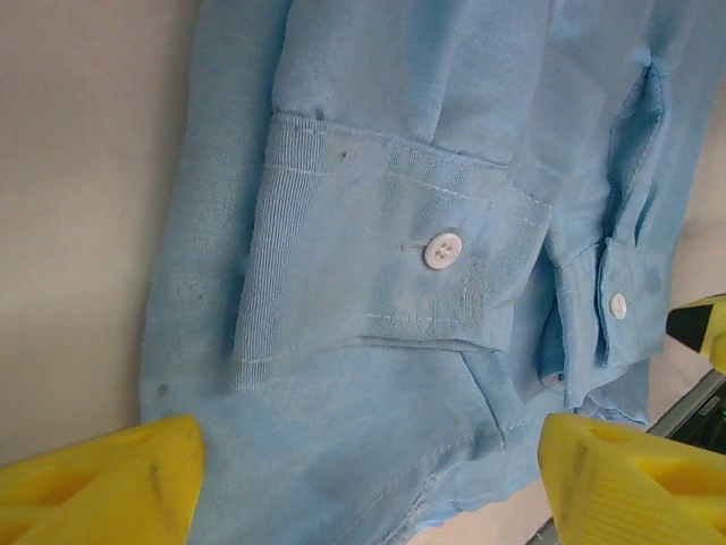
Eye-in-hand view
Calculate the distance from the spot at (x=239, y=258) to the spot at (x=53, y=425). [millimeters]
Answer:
49
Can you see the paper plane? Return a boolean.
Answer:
False
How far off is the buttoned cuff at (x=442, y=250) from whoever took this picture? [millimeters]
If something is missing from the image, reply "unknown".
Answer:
122
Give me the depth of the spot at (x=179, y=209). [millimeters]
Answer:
87
